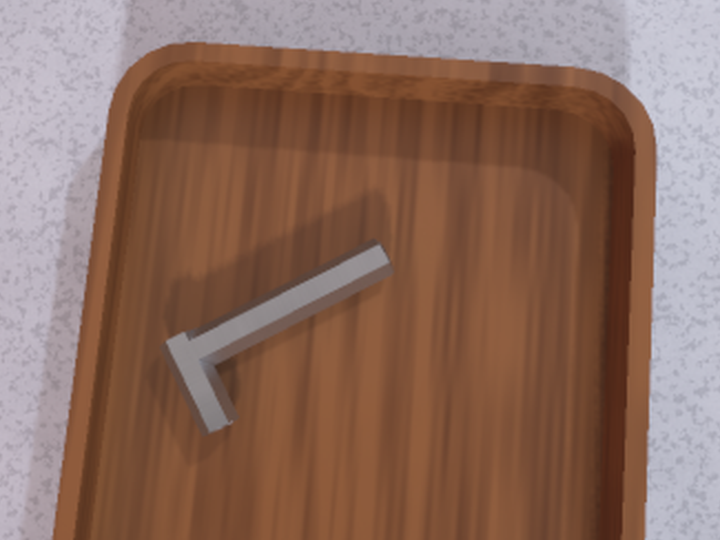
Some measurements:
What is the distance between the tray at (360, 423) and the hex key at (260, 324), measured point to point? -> 3.4 cm
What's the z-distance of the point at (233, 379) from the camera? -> 23.1 cm
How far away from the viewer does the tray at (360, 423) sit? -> 23.1 cm
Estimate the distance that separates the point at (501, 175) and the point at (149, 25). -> 9.9 cm
